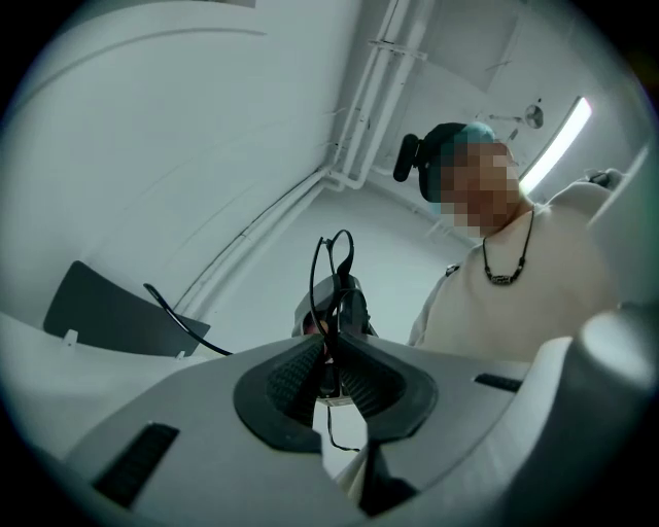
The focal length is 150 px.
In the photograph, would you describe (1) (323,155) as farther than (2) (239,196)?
Yes

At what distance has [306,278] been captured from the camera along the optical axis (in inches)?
48.27

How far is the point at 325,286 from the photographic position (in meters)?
0.149

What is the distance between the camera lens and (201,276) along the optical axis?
725 millimetres

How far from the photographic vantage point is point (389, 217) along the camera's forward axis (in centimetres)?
198.3

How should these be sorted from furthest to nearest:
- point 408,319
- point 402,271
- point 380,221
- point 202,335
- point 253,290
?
point 380,221 → point 402,271 → point 408,319 → point 253,290 → point 202,335

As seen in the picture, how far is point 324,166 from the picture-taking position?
5.084ft

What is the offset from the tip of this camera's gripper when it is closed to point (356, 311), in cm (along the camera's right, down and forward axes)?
(1.7, -0.4, 2.9)

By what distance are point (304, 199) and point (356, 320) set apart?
154.6cm

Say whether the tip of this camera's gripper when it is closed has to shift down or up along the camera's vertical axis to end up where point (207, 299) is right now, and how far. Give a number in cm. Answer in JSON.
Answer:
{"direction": "down", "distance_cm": 19.7}

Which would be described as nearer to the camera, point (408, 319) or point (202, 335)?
point (202, 335)

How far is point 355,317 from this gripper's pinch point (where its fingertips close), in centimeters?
3.1

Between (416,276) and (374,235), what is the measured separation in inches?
26.82

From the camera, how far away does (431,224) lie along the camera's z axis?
220.5cm

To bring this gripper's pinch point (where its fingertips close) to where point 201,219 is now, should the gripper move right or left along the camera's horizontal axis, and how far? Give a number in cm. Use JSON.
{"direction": "left", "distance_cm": 61.4}

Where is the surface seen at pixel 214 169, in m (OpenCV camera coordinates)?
(-0.504, -0.391, 0.532)

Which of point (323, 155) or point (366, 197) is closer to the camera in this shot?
point (323, 155)

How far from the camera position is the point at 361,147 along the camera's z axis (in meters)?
1.448

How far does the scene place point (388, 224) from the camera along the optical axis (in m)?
1.900

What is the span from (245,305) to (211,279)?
323mm

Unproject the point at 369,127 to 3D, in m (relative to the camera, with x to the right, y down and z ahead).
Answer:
(0.393, -1.315, 1.253)

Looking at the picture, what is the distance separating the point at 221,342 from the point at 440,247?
106.60 inches

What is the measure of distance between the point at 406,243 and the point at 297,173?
1.489 metres

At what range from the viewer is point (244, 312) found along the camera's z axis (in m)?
0.958

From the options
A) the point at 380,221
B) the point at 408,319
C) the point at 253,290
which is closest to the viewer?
the point at 253,290

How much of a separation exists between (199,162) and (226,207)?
0.295m

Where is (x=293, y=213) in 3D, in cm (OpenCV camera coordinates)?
(-33.2, -41.6, 138.7)
